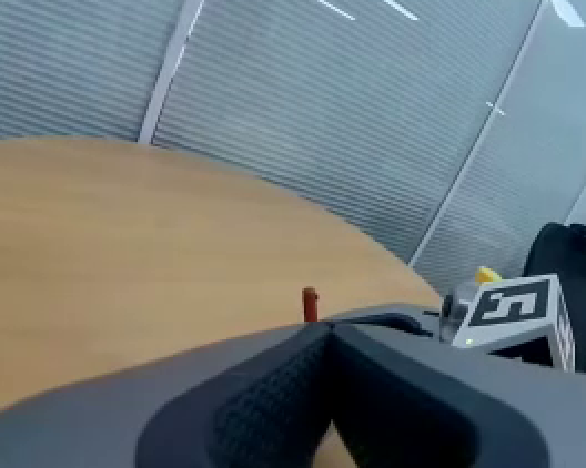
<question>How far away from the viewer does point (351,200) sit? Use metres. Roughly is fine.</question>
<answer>1.15 m</answer>
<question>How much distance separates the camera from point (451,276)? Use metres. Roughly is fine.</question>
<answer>1.56 m</answer>
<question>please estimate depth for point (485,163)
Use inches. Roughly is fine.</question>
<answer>49 in</answer>
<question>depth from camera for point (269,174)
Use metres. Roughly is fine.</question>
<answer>1.01 m</answer>
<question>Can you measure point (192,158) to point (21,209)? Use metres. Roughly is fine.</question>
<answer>0.50 m</answer>
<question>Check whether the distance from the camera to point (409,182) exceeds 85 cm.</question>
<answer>Yes</answer>
